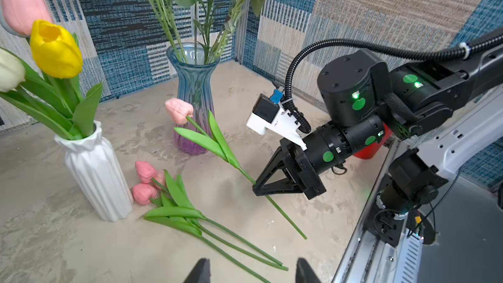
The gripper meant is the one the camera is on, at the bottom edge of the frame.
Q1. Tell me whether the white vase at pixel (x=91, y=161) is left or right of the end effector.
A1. left

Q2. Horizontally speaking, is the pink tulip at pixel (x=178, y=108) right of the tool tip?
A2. no

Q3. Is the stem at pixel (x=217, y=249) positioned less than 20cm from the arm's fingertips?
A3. no

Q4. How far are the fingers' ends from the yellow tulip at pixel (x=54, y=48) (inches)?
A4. approx. 8.2in

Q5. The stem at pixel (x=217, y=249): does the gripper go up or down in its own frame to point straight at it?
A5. down

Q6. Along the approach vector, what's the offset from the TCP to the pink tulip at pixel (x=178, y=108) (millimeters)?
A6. approx. 254mm

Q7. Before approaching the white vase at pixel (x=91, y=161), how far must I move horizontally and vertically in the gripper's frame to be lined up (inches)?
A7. 8.7in left, 2.0in down

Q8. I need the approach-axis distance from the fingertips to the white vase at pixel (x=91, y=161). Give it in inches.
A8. approx. 7.3in

